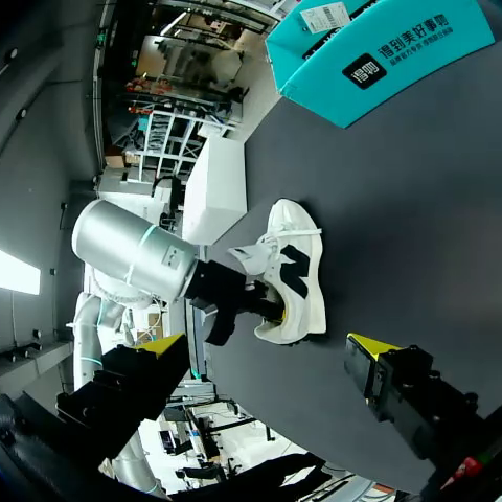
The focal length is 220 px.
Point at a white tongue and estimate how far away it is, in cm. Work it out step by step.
Pixel: (253, 256)
Opposite edges: (249, 246), (253, 274)
Size in pixels = √((253 − 249)² + (274 − 246)²) = 28 px
Real size ≈ 5.0 cm
Depth = focal length × real size / size in pixels = 220 × 5.0 / 28 = 39.3 cm
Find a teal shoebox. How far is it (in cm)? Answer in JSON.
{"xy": [311, 73], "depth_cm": 23.5}
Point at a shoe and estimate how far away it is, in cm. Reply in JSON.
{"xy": [286, 255], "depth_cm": 39.0}
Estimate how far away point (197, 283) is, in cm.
29.5
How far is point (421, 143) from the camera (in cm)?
22.9
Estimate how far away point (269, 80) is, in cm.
228.6
